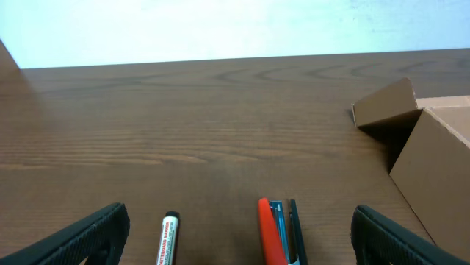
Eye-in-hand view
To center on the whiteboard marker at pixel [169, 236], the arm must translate left.
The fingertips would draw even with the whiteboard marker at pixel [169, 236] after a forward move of 94 mm.
